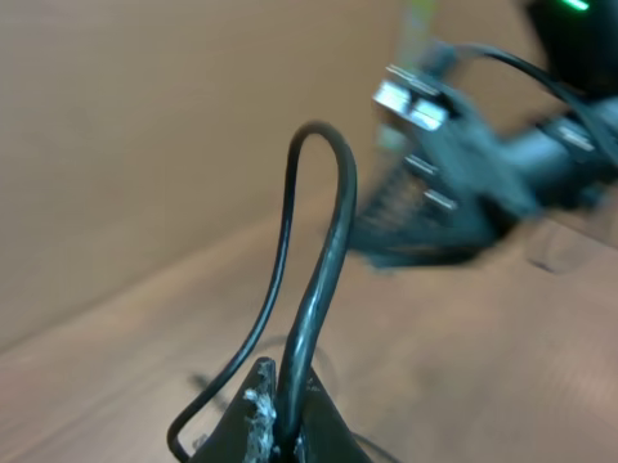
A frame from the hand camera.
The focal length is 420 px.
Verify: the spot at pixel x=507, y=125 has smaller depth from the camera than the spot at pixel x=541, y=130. No.
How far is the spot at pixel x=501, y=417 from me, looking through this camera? 56.3 centimeters.
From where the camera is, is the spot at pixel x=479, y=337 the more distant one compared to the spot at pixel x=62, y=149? Yes.
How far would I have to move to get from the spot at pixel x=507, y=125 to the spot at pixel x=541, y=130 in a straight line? 72.5 centimeters.
